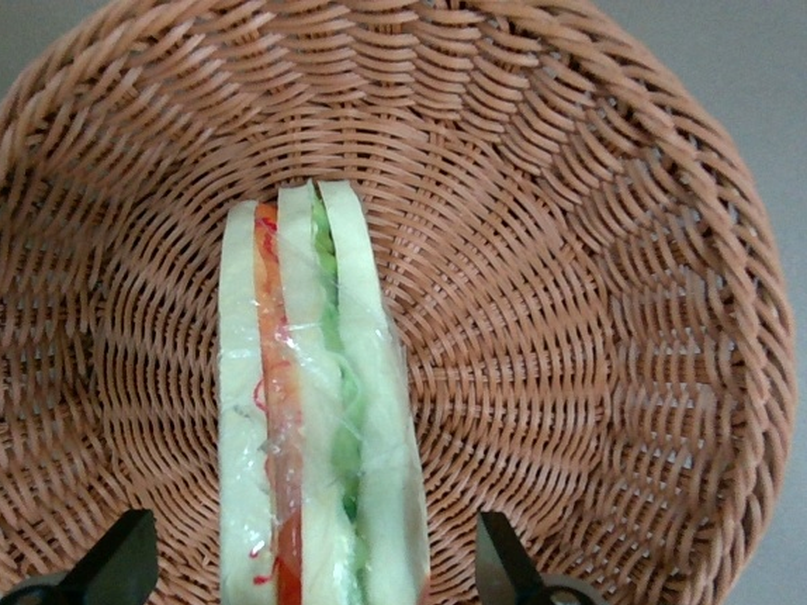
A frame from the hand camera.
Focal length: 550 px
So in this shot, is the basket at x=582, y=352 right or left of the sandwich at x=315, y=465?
right
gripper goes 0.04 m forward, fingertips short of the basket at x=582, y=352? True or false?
true
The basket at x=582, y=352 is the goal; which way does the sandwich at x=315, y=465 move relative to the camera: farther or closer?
farther
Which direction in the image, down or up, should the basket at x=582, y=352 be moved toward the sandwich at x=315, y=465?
down
